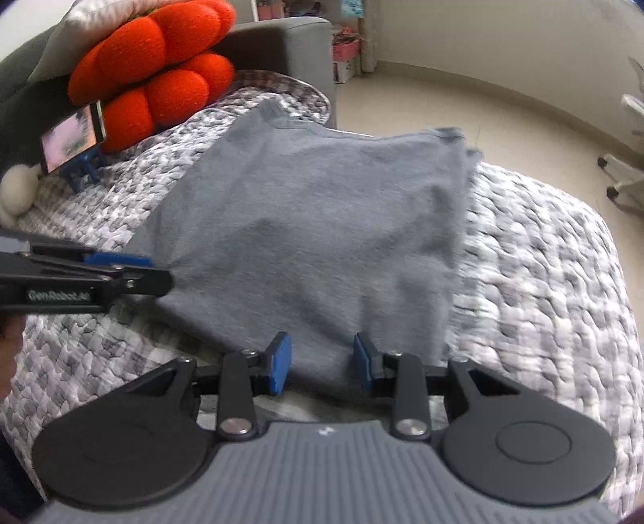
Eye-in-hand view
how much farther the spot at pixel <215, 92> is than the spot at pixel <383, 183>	9.3 inches
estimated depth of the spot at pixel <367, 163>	10.2 inches
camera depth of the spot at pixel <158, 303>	7.5 inches
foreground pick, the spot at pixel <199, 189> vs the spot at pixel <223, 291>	The spot at pixel <223, 291>
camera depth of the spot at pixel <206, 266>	8.1 inches
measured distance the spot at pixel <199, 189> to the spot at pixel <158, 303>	4.8 inches
